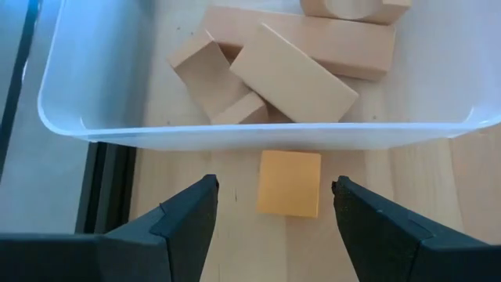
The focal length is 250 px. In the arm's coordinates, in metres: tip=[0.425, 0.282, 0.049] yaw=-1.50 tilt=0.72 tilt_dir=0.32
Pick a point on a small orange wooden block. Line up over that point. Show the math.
Small orange wooden block: pixel (290, 182)
Going straight down, the gripper lands at: (280, 193)
Error right in the image: about 0.005 m
Error up in the image: about 0.005 m
Image right, in the arm's axes = (cos(yaw), sin(yaw)) = (cos(-1.50), sin(-1.50)) = (0.071, -0.997)
Image up, in the arm's axes = (-sin(yaw), cos(yaw)) = (0.997, 0.071)
Move = error right * image right + error up * image up = 0.005 * (0.071, -0.997) + 0.005 * (0.997, 0.071) = (0.005, -0.005) m
New position = tip + move = (0.425, 0.282) + (0.005, -0.005) = (0.430, 0.277) m
Length of the move = sqrt(0.005^2 + (-0.005)^2) = 0.007 m
Already lined up (within 0.02 m)? 0.007 < 0.02, so yes
